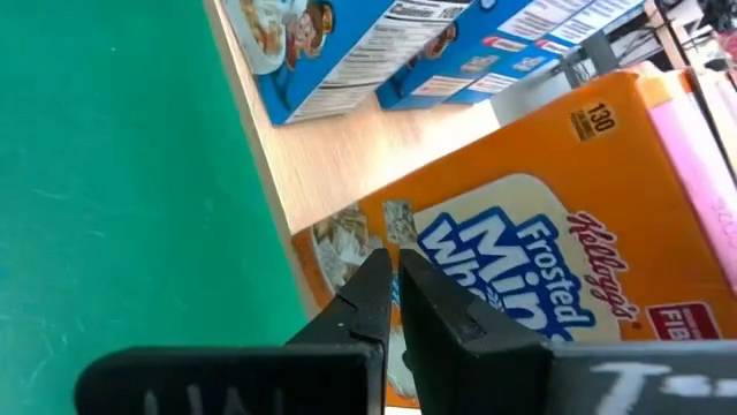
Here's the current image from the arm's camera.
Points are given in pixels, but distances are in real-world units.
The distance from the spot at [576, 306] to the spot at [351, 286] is 5.3 centimetres.
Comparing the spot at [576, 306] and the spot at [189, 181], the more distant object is the spot at [189, 181].
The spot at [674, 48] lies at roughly 254.8 centimetres from the camera.
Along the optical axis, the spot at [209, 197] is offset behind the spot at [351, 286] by 20.7 centimetres.
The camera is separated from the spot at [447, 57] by 17.5 centimetres.
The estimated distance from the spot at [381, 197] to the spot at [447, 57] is 9.3 centimetres.
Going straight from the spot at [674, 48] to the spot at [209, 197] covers 334.6 centimetres.
